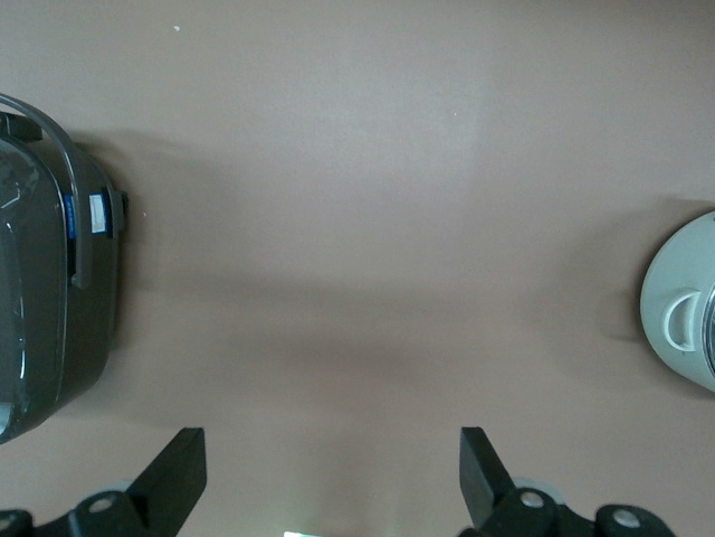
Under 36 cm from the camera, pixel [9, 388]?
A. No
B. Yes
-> A
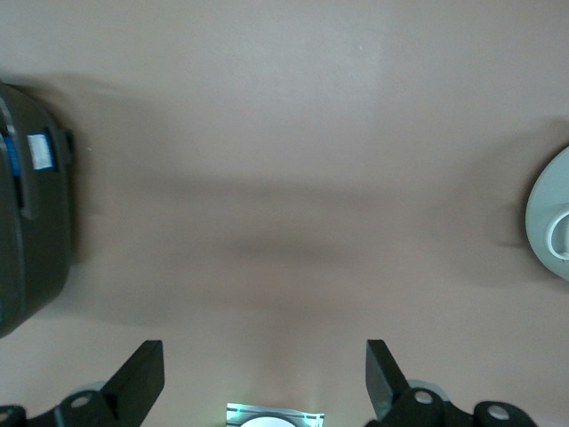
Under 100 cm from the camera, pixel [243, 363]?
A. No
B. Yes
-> B
